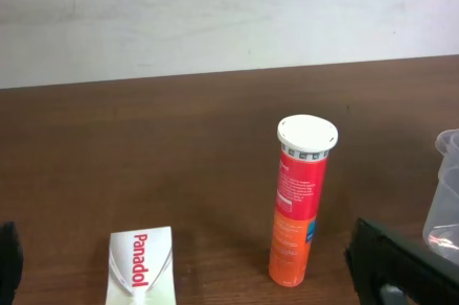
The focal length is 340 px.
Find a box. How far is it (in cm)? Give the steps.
Location: (139, 248)
Edge pixels: (109, 265), (171, 265)
Apparent span = 171 - 109 = 62 px
Actual span ~ 4.7 cm
Distance = focal length * actual span / apparent span = 340 * 4.7 / 62 = 25.8 cm
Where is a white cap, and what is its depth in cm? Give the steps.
Location: (306, 133)
Edge pixels: (278, 134), (337, 134)
Apparent span = 337 - 278 = 59 px
Actual span ~ 3.4 cm
Distance = focal length * actual span / apparent span = 340 * 3.4 / 59 = 19.6 cm
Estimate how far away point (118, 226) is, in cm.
32.2
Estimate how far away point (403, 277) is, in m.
0.073
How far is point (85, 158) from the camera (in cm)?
42.0
